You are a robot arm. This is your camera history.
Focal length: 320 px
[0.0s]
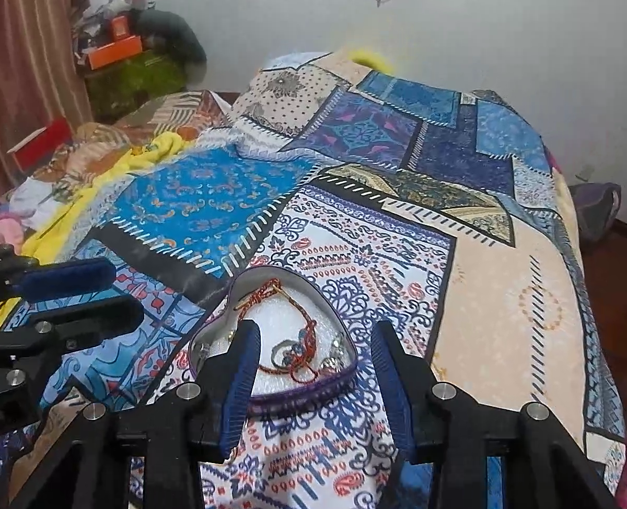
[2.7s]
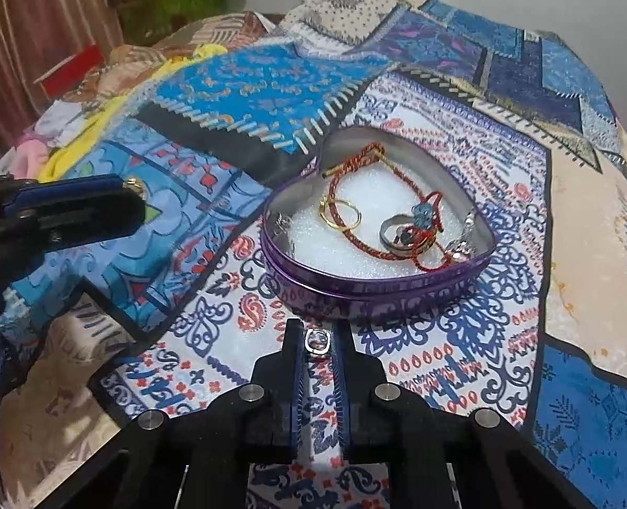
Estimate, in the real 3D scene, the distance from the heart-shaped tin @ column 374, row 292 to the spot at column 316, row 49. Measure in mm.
462mm

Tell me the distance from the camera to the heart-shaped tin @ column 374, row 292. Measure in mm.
115mm

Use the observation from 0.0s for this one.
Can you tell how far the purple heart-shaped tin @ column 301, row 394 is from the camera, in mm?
170mm

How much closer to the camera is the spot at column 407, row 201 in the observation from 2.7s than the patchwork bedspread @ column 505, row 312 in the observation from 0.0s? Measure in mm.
100mm

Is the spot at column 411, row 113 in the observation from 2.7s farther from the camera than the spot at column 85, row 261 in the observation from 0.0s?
yes

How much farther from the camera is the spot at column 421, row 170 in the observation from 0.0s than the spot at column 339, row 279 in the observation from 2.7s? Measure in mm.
395mm

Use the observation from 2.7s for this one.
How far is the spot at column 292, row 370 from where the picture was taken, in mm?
88mm

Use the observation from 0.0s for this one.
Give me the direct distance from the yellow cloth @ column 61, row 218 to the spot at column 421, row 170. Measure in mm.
643mm

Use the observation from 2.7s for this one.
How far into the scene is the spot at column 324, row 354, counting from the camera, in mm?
123mm

